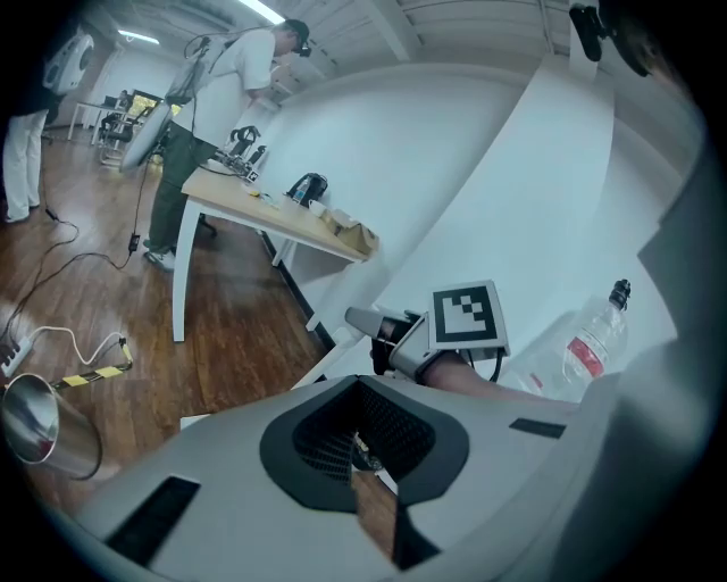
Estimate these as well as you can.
> What's the distance to the spot at pixel x=515, y=310 from the camera position? Give it in cm. Roughly is fine. Write numbers in words.
Forty-nine centimetres
> Which of the spot at pixel x=311, y=254 and the spot at pixel x=502, y=267 is at the greater distance from the camera?
The spot at pixel x=311, y=254
> Which is closer: the spot at pixel x=326, y=192, the spot at pixel x=306, y=338?
The spot at pixel x=306, y=338
> Can you tell if the spot at pixel x=449, y=247 is more than 100 centimetres away from the camera?
No
> Let me know the depth of the spot at pixel x=256, y=232. Give it in cm. Roughly is fine. Write numbers in words.
Two hundred eleven centimetres
> How far would I have to move to get from the spot at pixel x=502, y=267 to the spot at pixel x=256, y=232 in a straight line? Give it in cm. Roughly is fine. Write numbers in words.
Two hundred sixty centimetres
